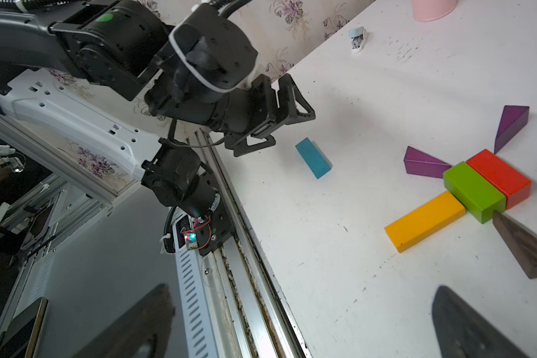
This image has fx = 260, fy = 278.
Input: Give the distance from the end effector fingertips to the green block at [469, 187].
Output: 0.292 m
Input: Checking: how far is the red block at [487, 164] from my camera right now?
Output: 0.314 m
Input: What distance is the yellow block at [443, 209] from the camera at?
Output: 0.318 m
